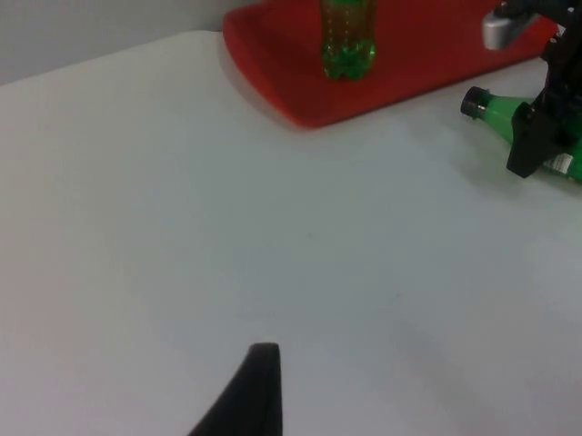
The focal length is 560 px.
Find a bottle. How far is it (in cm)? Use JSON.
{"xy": [348, 20], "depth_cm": 59.1}
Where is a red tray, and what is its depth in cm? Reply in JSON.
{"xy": [431, 49], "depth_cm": 67.8}
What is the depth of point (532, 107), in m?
0.496
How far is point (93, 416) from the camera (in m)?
0.412
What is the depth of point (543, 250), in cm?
48.6
